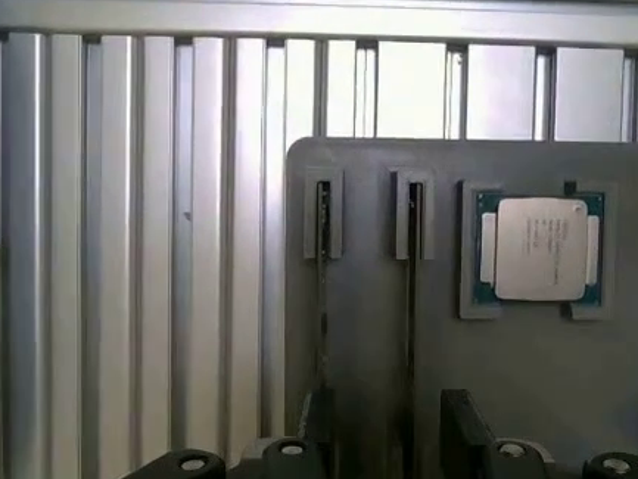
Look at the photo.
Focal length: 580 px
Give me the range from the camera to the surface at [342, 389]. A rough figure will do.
0.25 m.
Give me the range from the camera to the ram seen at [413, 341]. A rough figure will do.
0.25 m.
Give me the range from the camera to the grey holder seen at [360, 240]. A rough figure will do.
0.25 m.
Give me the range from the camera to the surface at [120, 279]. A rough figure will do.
0.26 m.
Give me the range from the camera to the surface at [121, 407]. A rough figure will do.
0.26 m.
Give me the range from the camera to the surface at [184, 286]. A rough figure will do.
0.26 m.
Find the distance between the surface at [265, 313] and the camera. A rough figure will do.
0.26 m.
